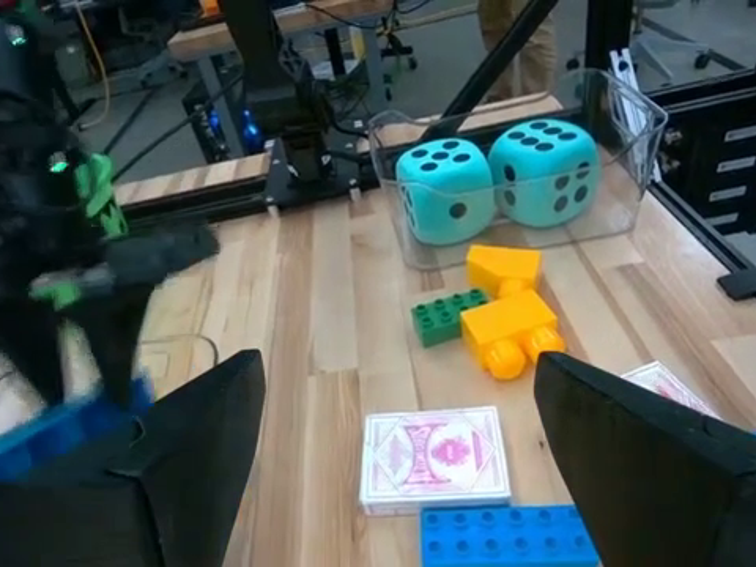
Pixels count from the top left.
**Question:** To make 'the small green plastic brick at pixel (438, 314) is ___ the camera than the blue brick at pixel (515, 536)' false, which would you put in the blank, closer to or farther from?
**Answer:** Closer to.

**Question:** Scanning this photo from bottom to top, which of the blue brick at pixel (515, 536) or the small green plastic brick at pixel (438, 314) do you reach last?
**Answer:** The small green plastic brick.

